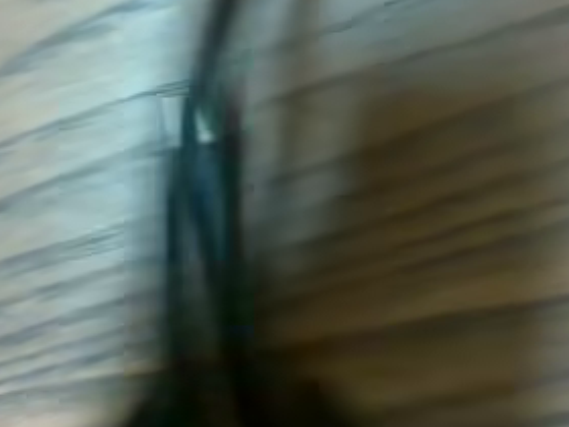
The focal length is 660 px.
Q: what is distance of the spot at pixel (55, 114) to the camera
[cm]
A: 9.4 centimetres or so.
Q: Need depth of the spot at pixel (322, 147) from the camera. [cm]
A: That's 9.4 centimetres.
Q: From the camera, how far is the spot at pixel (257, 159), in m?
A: Its depth is about 0.094 metres.
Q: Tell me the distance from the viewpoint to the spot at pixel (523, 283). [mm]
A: Roughly 96 millimetres.
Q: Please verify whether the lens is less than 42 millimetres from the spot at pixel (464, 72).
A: No
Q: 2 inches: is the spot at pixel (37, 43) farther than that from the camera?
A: Yes
